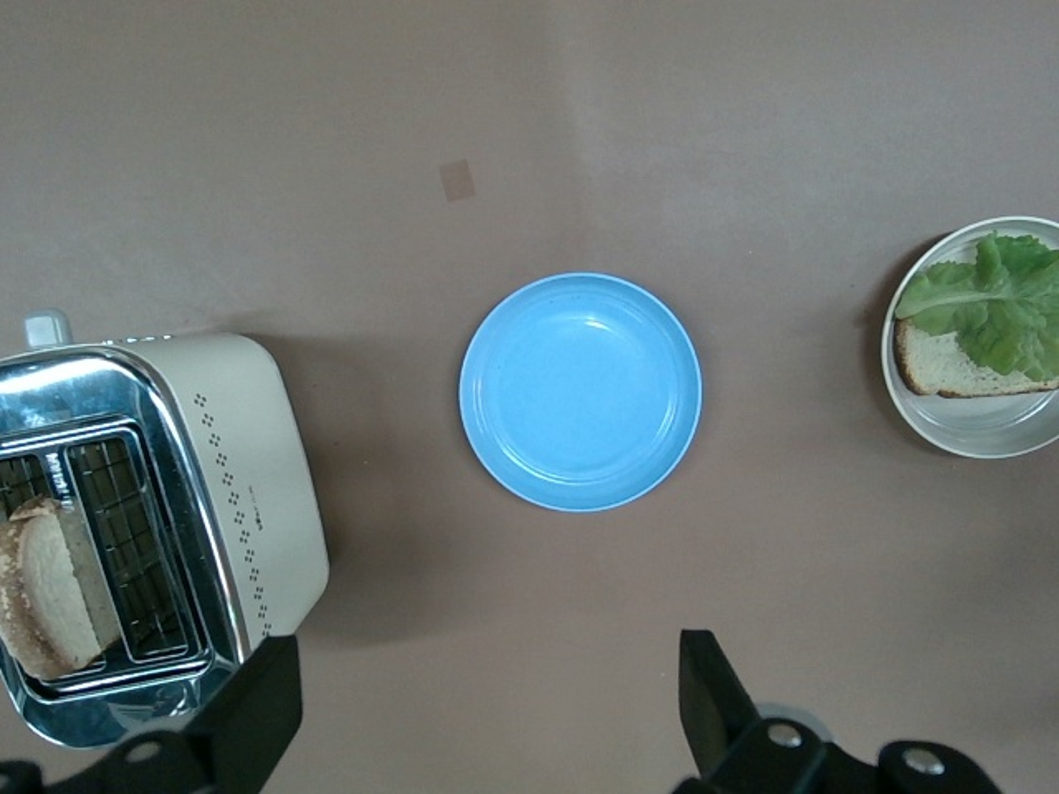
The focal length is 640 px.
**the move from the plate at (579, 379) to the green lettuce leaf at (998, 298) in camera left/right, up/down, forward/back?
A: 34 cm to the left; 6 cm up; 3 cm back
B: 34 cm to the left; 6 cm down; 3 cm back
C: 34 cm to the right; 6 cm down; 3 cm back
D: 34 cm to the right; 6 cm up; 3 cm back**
D

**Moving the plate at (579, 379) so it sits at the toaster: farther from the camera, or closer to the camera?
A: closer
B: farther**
A

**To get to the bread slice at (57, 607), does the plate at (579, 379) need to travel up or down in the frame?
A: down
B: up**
A

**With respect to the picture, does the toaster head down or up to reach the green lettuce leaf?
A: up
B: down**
A

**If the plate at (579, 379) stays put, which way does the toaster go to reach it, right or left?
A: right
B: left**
A

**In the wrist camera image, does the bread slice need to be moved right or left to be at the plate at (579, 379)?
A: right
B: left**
A

